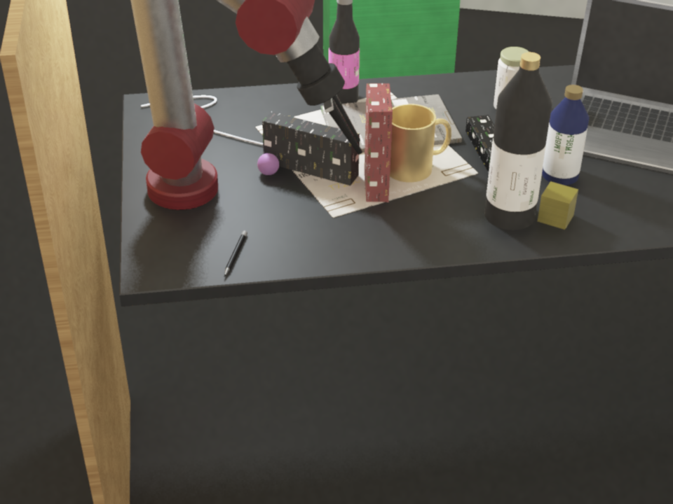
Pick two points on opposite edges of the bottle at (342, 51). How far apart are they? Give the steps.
Real span ≈ 5.9 cm
Endpoints: (329, 51), (359, 51)
Span in the image = 359 - 329 = 30 px
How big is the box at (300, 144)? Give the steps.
Real span ≈ 18.5 cm
Endpoints: (262, 135), (358, 160)
Span in the image = sqrt((358 - 262)^2 + (160 - 135)^2) = 99 px
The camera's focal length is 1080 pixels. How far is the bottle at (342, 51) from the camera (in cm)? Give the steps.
Distance = focal length * real span / span in the image = 1080 * 5.9 / 30 = 212.4 cm
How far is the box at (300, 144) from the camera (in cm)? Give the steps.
Distance = focal length * real span / span in the image = 1080 * 18.5 / 99 = 201.8 cm
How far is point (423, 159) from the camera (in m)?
1.952
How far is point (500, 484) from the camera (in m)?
2.572
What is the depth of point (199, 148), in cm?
185.7
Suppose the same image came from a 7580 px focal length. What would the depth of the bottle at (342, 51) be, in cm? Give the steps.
Distance = focal length * real span / span in the image = 7580 * 5.9 / 30 = 1490.7 cm
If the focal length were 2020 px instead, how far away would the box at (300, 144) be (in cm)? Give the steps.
Distance = focal length * real span / span in the image = 2020 * 18.5 / 99 = 377.5 cm
